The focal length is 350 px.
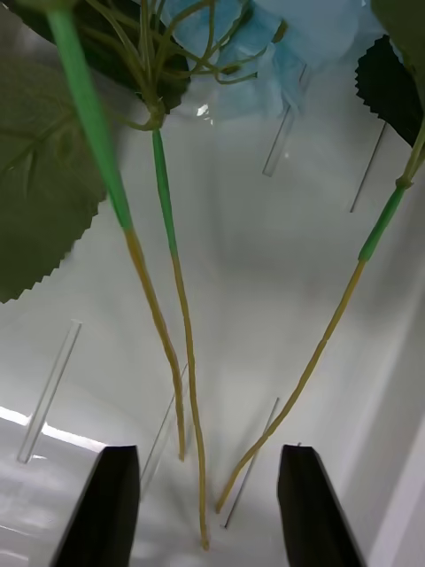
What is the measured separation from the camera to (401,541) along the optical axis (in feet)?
0.640

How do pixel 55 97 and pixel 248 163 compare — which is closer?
pixel 55 97

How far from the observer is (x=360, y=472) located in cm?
18.1

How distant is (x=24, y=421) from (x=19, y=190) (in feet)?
0.365

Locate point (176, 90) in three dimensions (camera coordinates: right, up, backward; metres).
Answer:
(-0.016, 0.093, -0.166)

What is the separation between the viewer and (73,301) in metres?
0.172

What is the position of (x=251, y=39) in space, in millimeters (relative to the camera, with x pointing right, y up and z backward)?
(18, 110, -154)

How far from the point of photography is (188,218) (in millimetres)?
175

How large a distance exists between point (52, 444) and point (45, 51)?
0.637 ft

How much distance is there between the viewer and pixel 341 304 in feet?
0.597

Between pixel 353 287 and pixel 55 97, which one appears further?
pixel 353 287

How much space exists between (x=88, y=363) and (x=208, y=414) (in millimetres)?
66

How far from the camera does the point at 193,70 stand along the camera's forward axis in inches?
6.17

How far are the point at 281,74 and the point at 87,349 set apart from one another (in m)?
0.166

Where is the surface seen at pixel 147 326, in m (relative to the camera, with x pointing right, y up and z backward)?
(-0.032, -0.022, -0.175)

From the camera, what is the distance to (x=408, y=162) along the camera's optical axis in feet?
0.596

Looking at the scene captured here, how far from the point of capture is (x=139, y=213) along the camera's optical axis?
0.570 ft

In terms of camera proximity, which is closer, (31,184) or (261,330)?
(31,184)

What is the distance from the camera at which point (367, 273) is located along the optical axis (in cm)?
18.3

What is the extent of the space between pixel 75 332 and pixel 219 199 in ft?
0.321

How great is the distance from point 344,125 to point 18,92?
0.152 m
